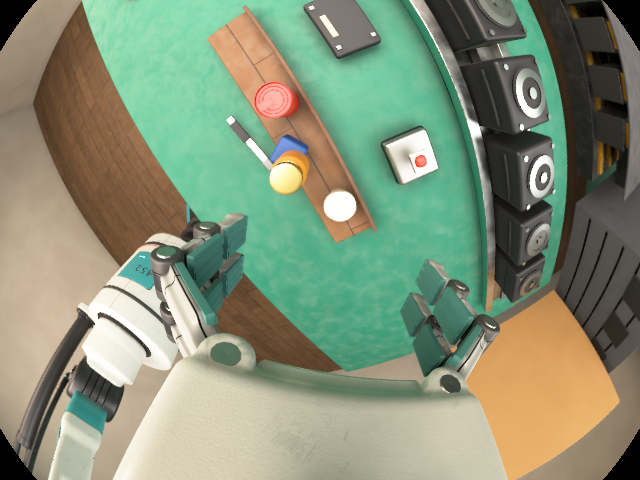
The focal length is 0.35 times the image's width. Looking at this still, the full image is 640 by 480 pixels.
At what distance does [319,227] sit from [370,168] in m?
0.174

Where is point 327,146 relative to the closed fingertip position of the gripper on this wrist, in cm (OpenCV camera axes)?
(0.6, -19.8, 25.3)

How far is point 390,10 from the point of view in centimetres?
24.9

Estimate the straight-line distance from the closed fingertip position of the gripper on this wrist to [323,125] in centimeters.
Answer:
30.7

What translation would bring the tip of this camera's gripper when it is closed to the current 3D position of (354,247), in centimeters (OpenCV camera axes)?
(7.6, -0.2, 38.9)

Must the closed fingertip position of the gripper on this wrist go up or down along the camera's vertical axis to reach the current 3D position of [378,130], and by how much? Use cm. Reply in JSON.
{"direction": "up", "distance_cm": 23.3}

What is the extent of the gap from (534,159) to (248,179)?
57.3 cm

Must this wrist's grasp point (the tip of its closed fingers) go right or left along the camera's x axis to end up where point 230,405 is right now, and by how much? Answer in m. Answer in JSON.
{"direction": "left", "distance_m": 0.025}

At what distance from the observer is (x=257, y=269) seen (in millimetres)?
580

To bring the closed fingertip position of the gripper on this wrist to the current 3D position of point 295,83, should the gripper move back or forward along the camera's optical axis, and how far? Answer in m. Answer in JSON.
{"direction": "forward", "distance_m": 0.171}

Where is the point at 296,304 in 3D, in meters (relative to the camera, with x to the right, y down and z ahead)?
(-0.070, 0.193, 0.650)

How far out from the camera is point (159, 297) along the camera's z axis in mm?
75

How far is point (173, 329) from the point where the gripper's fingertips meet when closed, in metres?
0.102

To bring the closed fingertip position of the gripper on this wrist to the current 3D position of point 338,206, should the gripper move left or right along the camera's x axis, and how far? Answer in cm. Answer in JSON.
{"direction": "right", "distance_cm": 2.7}

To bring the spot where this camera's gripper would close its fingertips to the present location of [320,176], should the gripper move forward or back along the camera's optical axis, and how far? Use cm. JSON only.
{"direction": "forward", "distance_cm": 28.6}

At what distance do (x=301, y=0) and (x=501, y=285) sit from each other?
0.863 metres

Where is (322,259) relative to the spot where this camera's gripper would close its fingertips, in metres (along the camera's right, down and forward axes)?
(-0.002, 0.029, 0.410)

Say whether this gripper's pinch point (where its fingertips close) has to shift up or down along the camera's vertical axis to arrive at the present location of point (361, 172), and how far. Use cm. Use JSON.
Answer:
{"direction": "up", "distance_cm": 15.8}

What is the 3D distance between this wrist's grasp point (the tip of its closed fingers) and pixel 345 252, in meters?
0.401

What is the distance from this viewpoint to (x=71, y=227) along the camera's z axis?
116.6 centimetres
